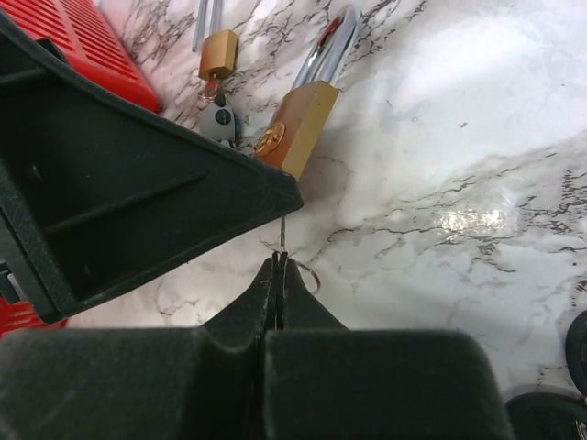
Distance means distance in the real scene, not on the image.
Measure point (100, 146) to point (163, 221), straight line.

29 millimeters

Measure point (100, 181) to point (393, 180), straight line.

115 millimeters

Measure point (366, 84) to point (167, 294), straight line.

207 millimeters

which one is more distant point (163, 221) or point (457, 27)

Point (457, 27)

Please tell me the depth of point (393, 180) as seen from the camera.

160 millimeters

Can you tell if point (100, 146) is closer to the camera than point (366, 84)? (yes/no)

Yes

What's the distance from my viewpoint to point (100, 181)?

106 millimeters

Point (167, 294) — depth?

275 millimeters

